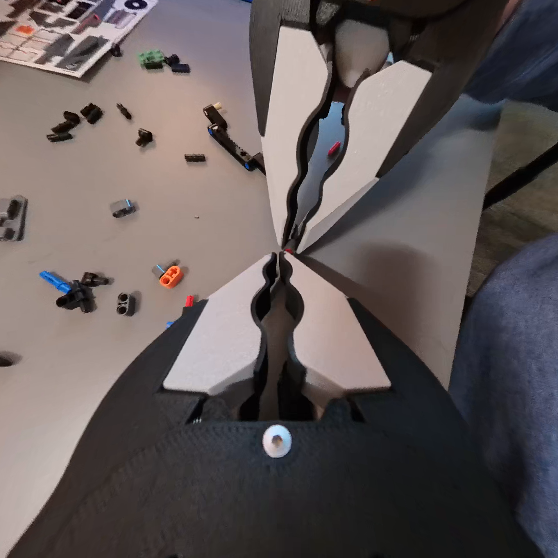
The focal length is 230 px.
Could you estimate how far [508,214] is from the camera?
3.749ft

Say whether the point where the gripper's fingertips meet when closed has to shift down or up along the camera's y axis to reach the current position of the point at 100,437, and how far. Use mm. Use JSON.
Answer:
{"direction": "down", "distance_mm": 52}

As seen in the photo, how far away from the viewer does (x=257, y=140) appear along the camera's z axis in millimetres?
209

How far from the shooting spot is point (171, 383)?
0.064m

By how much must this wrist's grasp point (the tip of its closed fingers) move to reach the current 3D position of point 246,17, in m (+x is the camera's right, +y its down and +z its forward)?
(-0.037, -0.279, 0.112)

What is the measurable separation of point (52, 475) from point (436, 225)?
298 millimetres

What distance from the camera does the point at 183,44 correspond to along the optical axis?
243 millimetres

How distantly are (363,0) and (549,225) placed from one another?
1673 mm

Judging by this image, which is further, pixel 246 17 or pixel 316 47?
pixel 246 17

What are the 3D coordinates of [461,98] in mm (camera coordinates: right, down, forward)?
(191, -190, 246)

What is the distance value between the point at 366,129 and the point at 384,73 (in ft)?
0.064

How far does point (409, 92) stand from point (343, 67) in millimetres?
41

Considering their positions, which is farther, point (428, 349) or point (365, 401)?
point (428, 349)

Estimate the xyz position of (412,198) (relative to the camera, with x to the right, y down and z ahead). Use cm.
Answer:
(11.4, -6.9, 20.0)

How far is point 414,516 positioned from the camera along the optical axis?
0.040 m

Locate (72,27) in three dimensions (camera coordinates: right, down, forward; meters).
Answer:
(-0.209, -0.255, 0.237)

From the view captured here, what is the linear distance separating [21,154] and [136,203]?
104 millimetres

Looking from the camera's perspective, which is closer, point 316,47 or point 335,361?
point 335,361

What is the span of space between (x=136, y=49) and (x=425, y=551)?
377 mm

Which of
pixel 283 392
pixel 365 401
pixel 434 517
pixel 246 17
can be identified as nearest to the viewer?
pixel 434 517

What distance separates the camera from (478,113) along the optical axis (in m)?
0.240

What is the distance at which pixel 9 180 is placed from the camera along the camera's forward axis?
178mm

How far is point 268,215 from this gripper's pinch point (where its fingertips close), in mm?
49

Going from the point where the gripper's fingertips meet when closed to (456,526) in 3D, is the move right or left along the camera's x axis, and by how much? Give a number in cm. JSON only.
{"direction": "right", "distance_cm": 2.9}

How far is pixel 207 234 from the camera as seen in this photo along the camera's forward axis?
0.176 m

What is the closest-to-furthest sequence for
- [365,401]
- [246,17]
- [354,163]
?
1. [365,401]
2. [354,163]
3. [246,17]

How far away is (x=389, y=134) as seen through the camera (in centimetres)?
10.4
